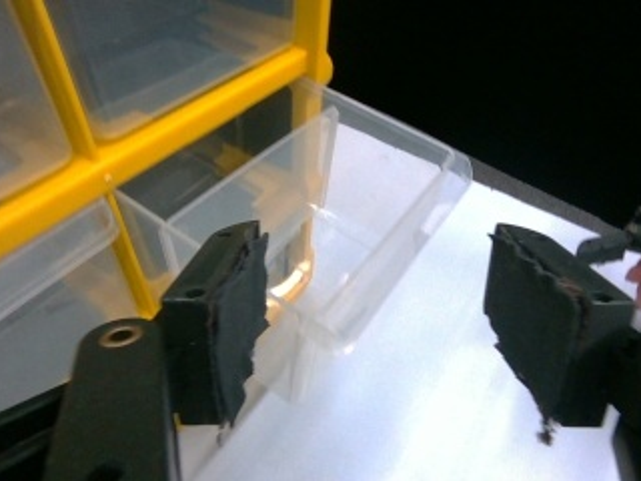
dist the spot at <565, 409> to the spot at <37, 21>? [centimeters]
Around 15.6 centimeters.

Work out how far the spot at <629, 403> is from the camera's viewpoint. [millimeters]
Estimated at 68 millimeters.

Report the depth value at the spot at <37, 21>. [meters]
Somewhere near 0.119 meters.

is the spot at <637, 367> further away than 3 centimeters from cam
Yes

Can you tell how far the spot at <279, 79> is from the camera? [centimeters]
About 21.4 centimeters from the camera.

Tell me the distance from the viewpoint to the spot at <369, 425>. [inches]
Roughly 12.2 inches from the viewpoint.

